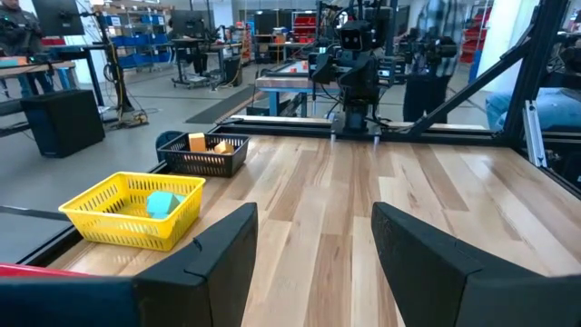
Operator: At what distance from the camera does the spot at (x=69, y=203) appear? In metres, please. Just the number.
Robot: 0.378
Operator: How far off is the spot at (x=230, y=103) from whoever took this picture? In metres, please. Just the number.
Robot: 4.305
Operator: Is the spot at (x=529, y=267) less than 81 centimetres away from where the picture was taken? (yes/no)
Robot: Yes.
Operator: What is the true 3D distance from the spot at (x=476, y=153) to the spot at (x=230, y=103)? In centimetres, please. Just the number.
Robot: 398.4
